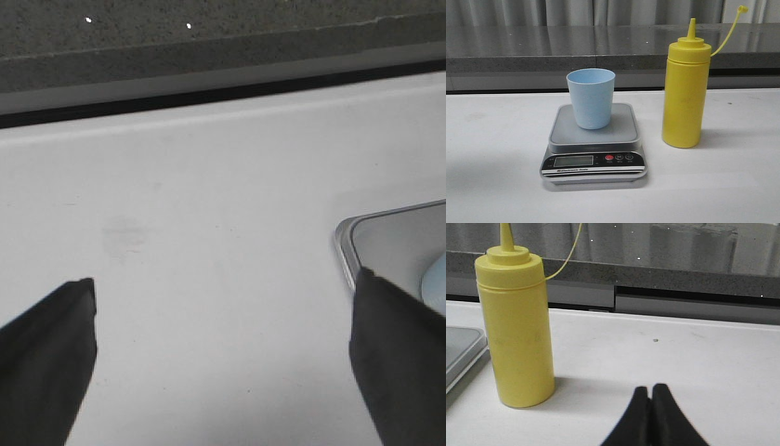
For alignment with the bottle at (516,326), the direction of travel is left.
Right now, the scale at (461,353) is 35.5 centimeters from the gripper tips.
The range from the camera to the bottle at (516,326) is 31.1 centimeters.
